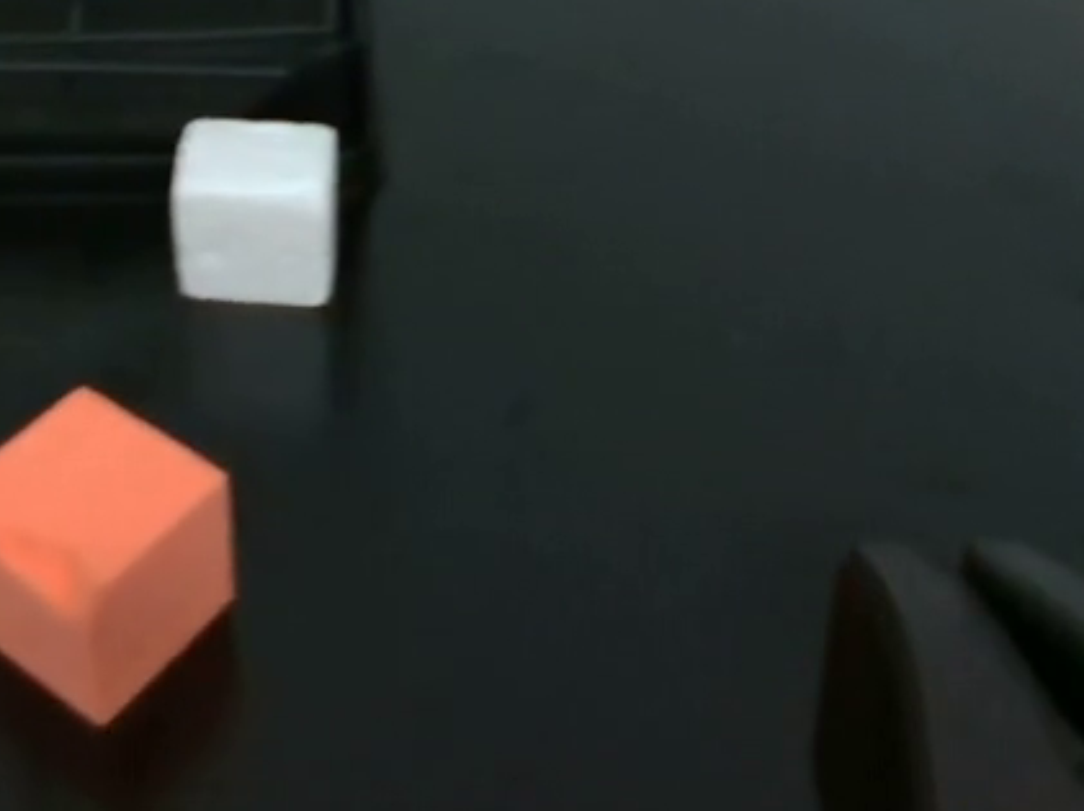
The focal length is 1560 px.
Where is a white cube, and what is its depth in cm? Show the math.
Pixel: (253, 196)
Opposite edges: (251, 301), (256, 121)
Apparent span = sqrt((256 - 251)^2 + (301 - 121)^2) = 180 px
True span ≈ 4.2 cm
Distance from the camera = focal length * true span / apparent span = 1560 * 4.2 / 180 = 36.4 cm
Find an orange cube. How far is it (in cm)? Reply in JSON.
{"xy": [86, 539], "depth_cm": 26.8}
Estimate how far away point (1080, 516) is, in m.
0.324
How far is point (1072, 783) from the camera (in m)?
0.085
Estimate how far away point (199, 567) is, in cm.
28.5
